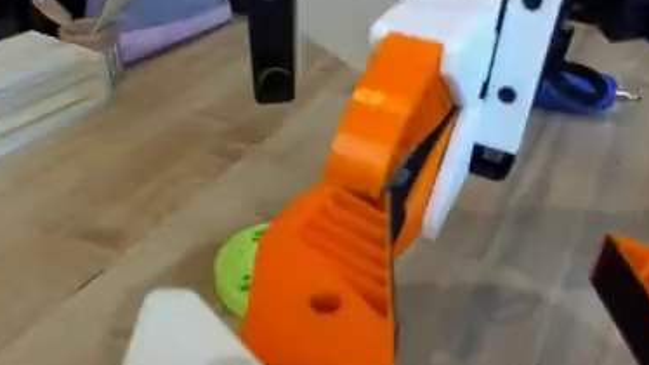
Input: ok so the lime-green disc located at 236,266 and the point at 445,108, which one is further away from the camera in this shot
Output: The lime-green disc located at 236,266.
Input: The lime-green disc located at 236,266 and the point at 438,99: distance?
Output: 22.9 centimetres.
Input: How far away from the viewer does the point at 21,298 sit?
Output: 41.2 centimetres.
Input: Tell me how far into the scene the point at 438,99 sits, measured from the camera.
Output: 22.7 centimetres.
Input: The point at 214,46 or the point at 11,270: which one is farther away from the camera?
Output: The point at 214,46.
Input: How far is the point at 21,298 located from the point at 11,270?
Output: 3.3 centimetres.
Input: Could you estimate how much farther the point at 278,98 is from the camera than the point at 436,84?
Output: 19.5 centimetres.
